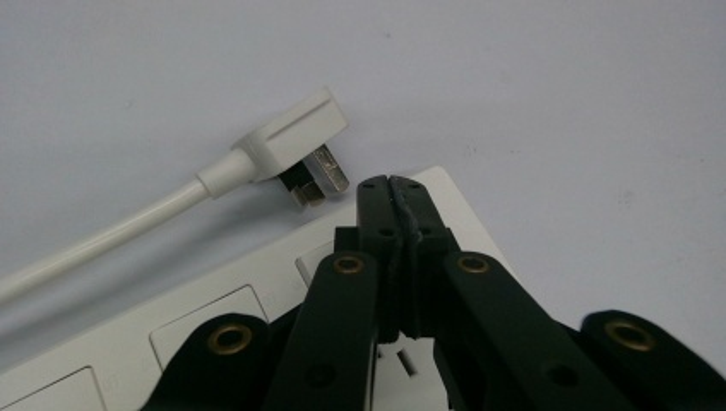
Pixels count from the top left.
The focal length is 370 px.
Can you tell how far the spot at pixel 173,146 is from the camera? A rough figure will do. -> 147mm.
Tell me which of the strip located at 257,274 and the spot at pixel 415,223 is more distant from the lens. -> The strip located at 257,274.
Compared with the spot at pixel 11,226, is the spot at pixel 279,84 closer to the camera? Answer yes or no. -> No.
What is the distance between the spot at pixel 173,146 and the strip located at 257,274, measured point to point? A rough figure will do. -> 73mm.
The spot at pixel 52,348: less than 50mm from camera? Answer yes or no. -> No.
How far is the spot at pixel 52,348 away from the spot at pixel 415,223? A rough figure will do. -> 98mm.
